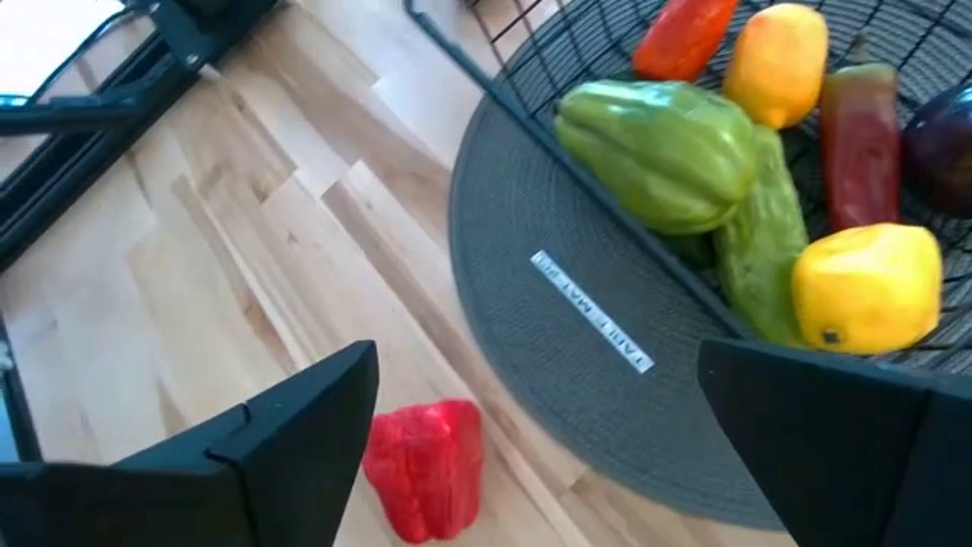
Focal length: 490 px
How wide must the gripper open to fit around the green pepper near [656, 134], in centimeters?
About 6cm
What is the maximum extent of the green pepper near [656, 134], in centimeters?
About 9cm
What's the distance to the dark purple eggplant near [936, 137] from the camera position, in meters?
About 0.22m
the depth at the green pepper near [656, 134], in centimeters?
About 22cm
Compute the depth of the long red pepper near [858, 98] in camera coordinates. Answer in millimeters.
About 247mm
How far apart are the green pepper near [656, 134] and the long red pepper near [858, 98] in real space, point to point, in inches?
About 5in
